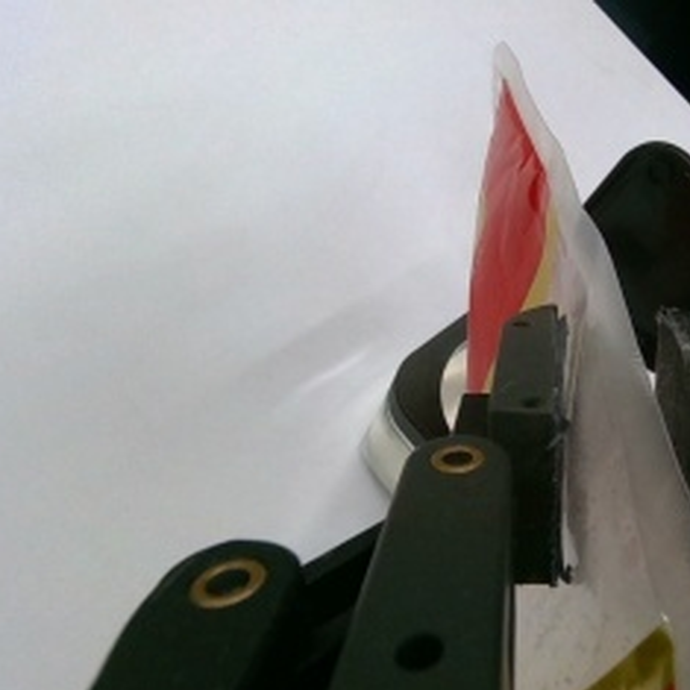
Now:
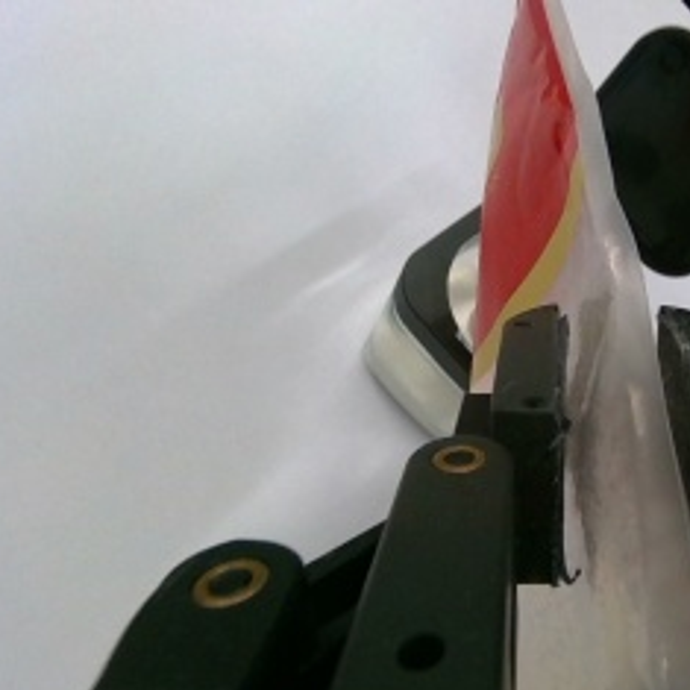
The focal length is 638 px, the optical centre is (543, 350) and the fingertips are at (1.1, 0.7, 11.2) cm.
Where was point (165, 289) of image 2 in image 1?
[167, 384]
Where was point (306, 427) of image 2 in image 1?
[303, 522]
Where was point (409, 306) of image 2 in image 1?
[402, 407]
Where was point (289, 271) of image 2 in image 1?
[289, 366]
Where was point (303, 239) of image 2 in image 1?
[305, 334]
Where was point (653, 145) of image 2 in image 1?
[644, 247]
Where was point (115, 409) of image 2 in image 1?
[111, 506]
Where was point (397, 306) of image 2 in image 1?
[391, 406]
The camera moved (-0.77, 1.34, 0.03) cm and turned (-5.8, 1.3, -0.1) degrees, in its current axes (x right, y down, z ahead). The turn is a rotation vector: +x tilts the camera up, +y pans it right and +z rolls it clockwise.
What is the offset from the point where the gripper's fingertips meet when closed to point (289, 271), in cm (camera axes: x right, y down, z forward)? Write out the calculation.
In image 1: (289, 366)
Lens distortion: small
Corrected for the turn = (289, 366) rotated by (5.8, -1.3, 0.1) degrees = (271, 301)
Disparity in y = 301 − 271 = 30 px
Pixels from centre = 301 − 350 = -49 px
Depth = (focal length × move down − pixels from centre × move ahead) / disparity = (638 × 1.34 − (-49) × 0.03) / 30 = (854.92 − (-1.47)) / 30 = 856.39 / 30 = 28.5 cm
Right of the camera = (x − centre x) × depth / focal length = (289 − 543) × 28.5 / 638 = -11.3 cm
Down from the camera = (y − centre y) × depth / focal length = (271 − 350) × 28.5 / 638 = -3.5 cm
From the fingertips = (right, down, depth) − fingertips = (-11.3, -3.5, 28.5) − (1.1, 0.7, 11.2) = (-12.4, -4.2, 17.3) cm
Is that point where the fingertips would close? no
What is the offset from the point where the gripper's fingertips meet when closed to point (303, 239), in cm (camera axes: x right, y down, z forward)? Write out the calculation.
In image 1: (305, 334)
Lens distortion: small
Corrected for the turn = (305, 334) rotated by (5.8, -1.3, 0.1) degrees = (287, 268)
Disparity in y = 268 − 239 = 29 px
Pixels from centre = 268 − 350 = -82 px
Depth = (focal length × move down − pixels from centre × move ahead) / disparity = (638 × 1.34 − (-82) × 0.03) / 29 = (854.92 − (-2.46)) / 29 = 857.38 / 29 = 29.6 cm
Right of the camera = (x − centre x) × depth / focal length = (303 − 543) × 29.6 / 638 = -11.1 cm
Down from the camera = (y − centre y) × depth / focal length = (239 − 350) × 29.6 / 638 = -5.1 cm
From the fingertips = (right, down, depth) − fingertips = (-11.1, -5.1, 29.6) − (1.1, 0.7, 11.2) = (-12.2, -5.8, 18.4) cm
Is that point where the fingertips would close? no
